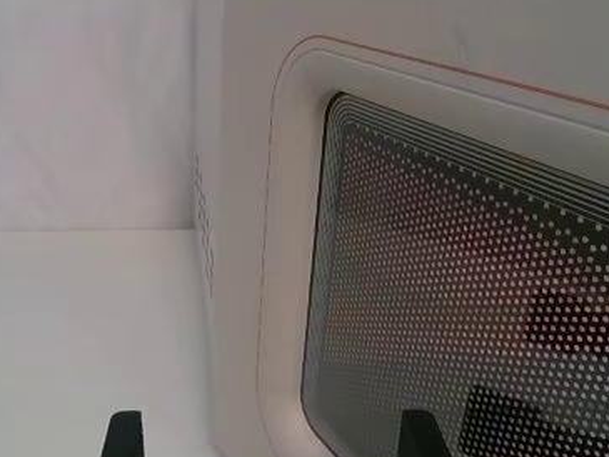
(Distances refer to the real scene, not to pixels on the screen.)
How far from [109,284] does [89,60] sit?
0.176 meters

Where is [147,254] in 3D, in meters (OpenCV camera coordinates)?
(-0.126, 0.021, 0.523)

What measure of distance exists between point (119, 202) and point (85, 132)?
2.66 inches

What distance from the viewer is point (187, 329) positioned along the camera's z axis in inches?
16.91

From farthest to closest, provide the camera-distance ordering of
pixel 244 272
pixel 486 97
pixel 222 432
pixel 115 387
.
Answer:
pixel 115 387, pixel 222 432, pixel 244 272, pixel 486 97

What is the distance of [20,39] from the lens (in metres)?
0.480

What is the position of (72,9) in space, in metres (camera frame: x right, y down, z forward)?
(-0.175, -0.166, 0.479)

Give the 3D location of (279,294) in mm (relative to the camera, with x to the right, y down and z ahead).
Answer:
(-10, 26, 263)

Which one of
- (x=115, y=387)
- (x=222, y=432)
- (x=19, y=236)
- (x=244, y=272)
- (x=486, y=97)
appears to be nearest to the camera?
(x=486, y=97)

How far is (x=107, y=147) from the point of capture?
533 millimetres

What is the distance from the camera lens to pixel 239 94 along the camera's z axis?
0.233 m

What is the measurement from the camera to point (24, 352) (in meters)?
0.389

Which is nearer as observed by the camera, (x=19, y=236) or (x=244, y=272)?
(x=244, y=272)

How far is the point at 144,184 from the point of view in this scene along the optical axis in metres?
0.554

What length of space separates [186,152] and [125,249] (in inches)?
3.75

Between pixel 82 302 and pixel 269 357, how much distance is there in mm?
217

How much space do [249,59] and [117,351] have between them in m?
0.239

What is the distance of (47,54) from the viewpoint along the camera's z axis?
490 millimetres

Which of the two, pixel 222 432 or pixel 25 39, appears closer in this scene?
pixel 222 432

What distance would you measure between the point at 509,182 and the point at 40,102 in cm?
43.9

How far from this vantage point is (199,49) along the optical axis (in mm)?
487

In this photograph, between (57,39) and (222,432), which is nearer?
(222,432)

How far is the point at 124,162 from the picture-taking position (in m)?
0.542
